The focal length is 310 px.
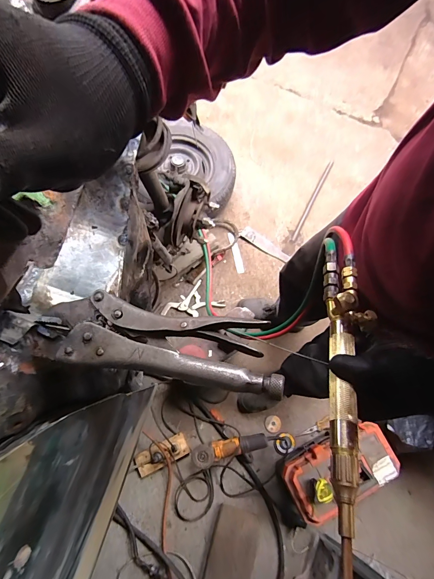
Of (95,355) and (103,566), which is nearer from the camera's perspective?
(95,355)

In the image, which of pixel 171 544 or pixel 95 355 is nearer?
pixel 95 355

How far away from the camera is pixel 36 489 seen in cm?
22.5

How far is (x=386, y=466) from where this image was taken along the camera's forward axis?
0.997 meters

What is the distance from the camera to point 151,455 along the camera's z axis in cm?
106.6

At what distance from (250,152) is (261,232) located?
47.7 centimetres

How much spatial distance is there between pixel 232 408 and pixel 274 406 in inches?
6.86

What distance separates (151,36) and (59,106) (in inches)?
3.27

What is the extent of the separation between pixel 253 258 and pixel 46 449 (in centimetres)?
129.9

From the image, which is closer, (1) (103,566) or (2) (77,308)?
(2) (77,308)

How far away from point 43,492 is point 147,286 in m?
0.345

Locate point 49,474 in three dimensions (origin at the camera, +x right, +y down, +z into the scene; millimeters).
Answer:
(-139, 153, 235)

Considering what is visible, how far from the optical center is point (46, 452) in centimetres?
23.2

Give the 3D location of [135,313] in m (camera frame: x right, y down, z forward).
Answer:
(-0.066, 0.021, 0.243)

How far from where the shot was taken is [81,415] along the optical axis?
0.862 ft

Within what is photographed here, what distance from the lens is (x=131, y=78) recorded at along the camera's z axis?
0.177m

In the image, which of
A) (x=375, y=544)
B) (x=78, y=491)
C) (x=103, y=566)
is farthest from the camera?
(x=375, y=544)

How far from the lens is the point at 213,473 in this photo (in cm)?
112.6

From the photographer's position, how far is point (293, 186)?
168.6 cm

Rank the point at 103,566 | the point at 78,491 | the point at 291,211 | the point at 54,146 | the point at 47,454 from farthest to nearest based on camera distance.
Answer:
1. the point at 291,211
2. the point at 103,566
3. the point at 78,491
4. the point at 47,454
5. the point at 54,146

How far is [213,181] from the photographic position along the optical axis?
1.435m

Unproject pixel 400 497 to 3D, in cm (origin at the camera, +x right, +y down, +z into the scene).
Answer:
(72.2, 82.7, 116.8)

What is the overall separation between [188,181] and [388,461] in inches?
44.29
